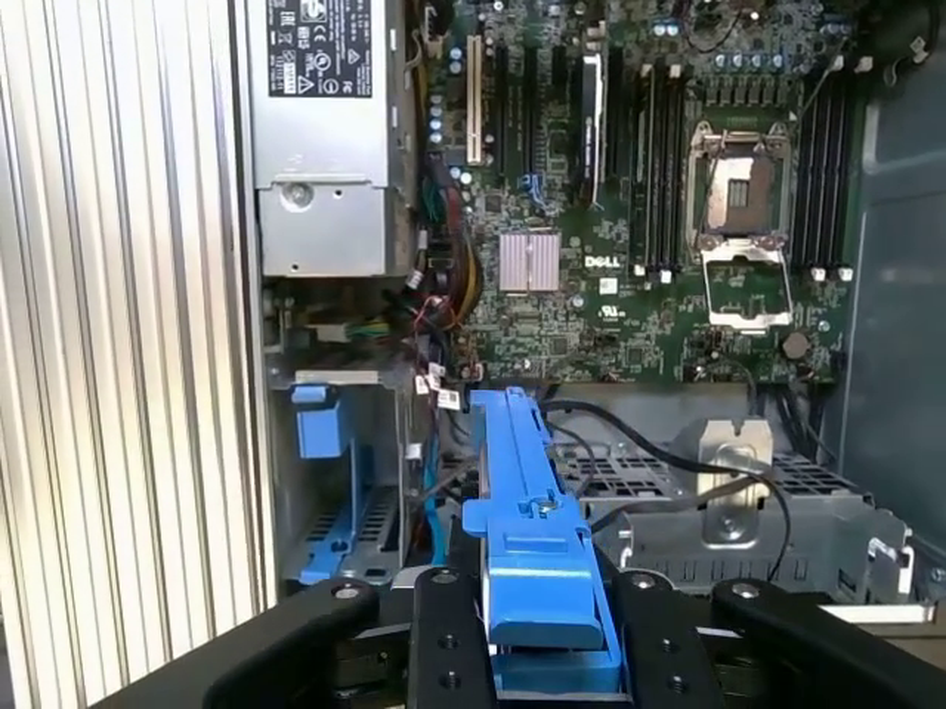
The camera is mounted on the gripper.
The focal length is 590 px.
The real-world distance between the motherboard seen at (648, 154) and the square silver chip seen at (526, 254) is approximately 4.6 inches.
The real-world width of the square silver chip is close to 1.8 inches.
